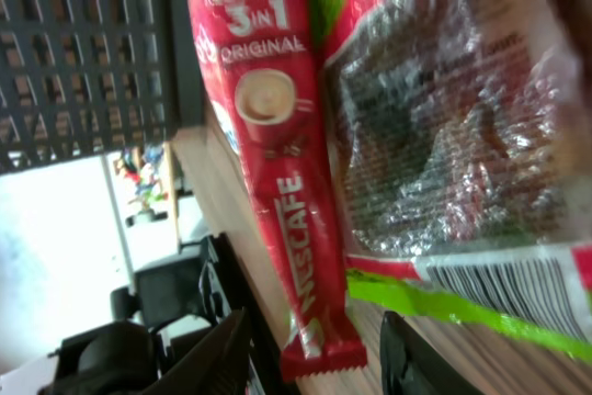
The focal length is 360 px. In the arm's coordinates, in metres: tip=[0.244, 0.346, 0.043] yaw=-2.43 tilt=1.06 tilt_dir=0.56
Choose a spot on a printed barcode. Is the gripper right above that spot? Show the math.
Printed barcode: pixel (519, 286)
Going straight down, the gripper lands at: (411, 291)
Gap right in the image ≈ 0.033 m
Gap up in the image ≈ 0.020 m
Image right, in the arm's axes = (cos(yaw), sin(yaw)) = (cos(-2.43), sin(-2.43)) = (-0.757, -0.653)
Image up, in the arm's axes = (-sin(yaw), cos(yaw)) = (0.653, -0.757)
Move = gap right × image right + gap up × image up = 0.033 × (-0.757, -0.653) + 0.020 × (0.653, -0.757) = (-0.012, -0.037) m
Goal = tip + move = (0.244, 0.346) + (-0.012, -0.037) = (0.232, 0.309) m
Distance to move = √((-0.012)² + (-0.037)²) = 0.039 m
Lined up (within 0.02 m)? 0.039 ≥ 0.02, so no
